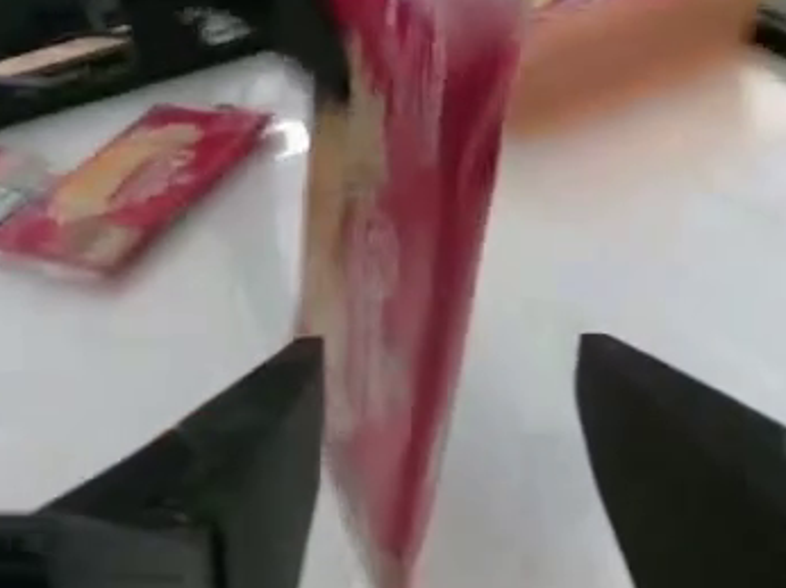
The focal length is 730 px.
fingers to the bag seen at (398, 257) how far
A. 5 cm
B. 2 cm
A
